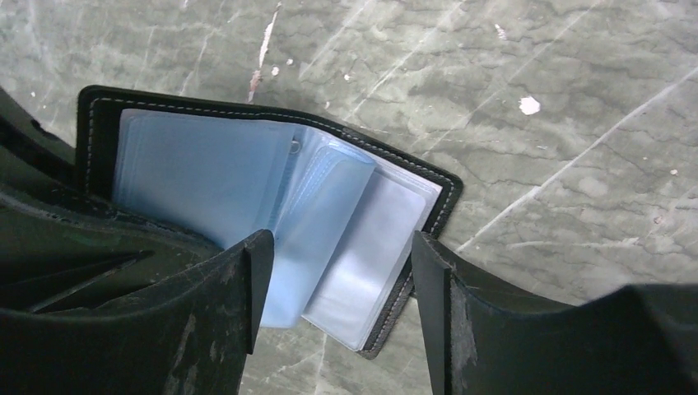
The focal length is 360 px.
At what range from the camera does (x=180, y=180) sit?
13.6 cm

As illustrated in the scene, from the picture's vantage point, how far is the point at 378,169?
16.3 cm

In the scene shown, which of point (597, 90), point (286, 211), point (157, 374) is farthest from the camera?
point (286, 211)

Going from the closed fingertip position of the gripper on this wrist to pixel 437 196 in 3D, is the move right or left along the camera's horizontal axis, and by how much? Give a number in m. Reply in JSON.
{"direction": "right", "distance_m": 0.042}

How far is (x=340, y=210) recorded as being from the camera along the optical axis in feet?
0.533

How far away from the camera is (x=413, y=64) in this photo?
14.8 centimetres

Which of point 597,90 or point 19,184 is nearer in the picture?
point 19,184

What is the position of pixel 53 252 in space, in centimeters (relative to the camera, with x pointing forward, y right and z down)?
(11.2, -9.6, 1.8)

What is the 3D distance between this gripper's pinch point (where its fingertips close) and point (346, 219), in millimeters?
18

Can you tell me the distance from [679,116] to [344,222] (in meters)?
0.132

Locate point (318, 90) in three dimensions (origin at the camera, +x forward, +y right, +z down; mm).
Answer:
(164, -17, -48)

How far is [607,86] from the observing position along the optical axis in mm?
129

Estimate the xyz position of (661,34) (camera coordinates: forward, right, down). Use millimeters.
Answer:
(121, 104, -55)

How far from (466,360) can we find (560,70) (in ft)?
0.373

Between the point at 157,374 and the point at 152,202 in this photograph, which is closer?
the point at 157,374

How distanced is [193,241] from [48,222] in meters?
0.048

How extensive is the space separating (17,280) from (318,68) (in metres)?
0.132

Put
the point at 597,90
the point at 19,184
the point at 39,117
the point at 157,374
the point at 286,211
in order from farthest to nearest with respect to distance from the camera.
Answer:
1. the point at 39,117
2. the point at 286,211
3. the point at 597,90
4. the point at 19,184
5. the point at 157,374

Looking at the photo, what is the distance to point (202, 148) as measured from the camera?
13.5cm

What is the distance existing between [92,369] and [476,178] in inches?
5.42

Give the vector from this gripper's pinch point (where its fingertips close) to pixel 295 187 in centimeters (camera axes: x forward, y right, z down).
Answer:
(1.0, -2.1, -2.2)

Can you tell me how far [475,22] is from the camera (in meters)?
0.137

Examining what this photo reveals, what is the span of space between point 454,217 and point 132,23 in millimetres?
194

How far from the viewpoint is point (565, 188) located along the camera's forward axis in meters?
0.141

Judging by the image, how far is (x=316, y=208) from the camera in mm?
160

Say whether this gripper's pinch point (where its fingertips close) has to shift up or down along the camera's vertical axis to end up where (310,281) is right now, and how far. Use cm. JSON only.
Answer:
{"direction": "down", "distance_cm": 2.3}
